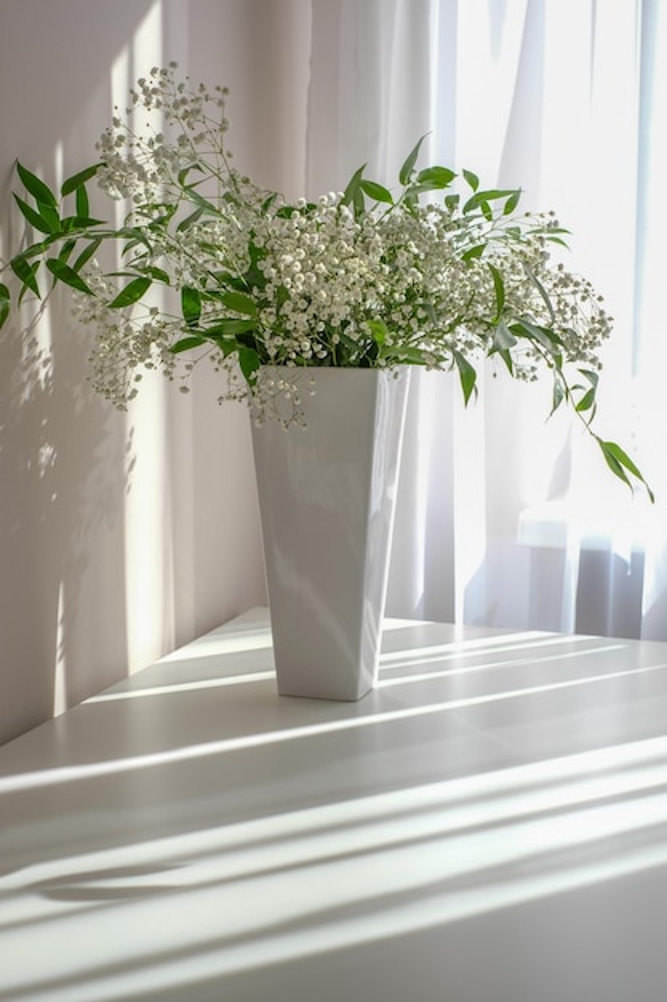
What is the distance between the camera and the white vase at (x=330, y=527)? Answer: roughly 5.4 feet
Quick one: pixel (x=490, y=424) nearer the lens than pixel (x=399, y=853)? (yes/no) Answer: no
Which is at less depth: pixel (x=355, y=740) or pixel (x=618, y=607)? Answer: pixel (x=355, y=740)
Measure how far pixel (x=399, y=853) and the white vase at (x=330, y=527) are from each other. Answer: roughly 1.2 feet
